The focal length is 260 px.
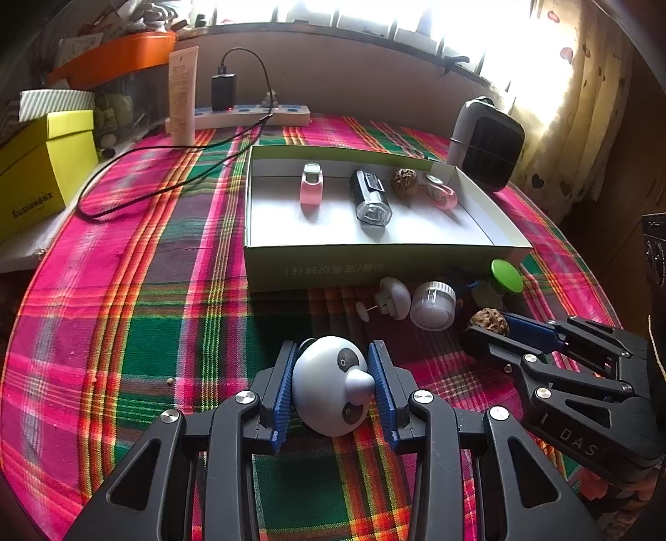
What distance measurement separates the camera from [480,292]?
0.177 meters

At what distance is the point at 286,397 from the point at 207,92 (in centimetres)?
63.0

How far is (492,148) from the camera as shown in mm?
278

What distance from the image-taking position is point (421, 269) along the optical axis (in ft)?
0.538

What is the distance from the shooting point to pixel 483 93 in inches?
19.28

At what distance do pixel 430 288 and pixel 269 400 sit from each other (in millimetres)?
106

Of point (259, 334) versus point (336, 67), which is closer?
point (259, 334)

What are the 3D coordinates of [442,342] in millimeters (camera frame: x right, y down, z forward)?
(69, 37, 148)

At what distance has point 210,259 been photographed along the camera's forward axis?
0.522 feet

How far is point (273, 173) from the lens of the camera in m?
0.231

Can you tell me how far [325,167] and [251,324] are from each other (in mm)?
178

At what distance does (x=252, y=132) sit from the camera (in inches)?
12.83

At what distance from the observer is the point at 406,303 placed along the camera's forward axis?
0.137m

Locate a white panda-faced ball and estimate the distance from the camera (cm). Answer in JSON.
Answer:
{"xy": [328, 387], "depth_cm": 9.5}

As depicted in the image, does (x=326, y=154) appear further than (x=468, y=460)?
Yes

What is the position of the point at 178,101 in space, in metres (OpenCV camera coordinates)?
(-0.196, -0.231, 0.221)

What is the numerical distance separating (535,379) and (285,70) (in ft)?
2.116

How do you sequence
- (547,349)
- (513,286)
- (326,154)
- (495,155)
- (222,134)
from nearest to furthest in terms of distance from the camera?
(547,349) < (513,286) < (326,154) < (495,155) < (222,134)
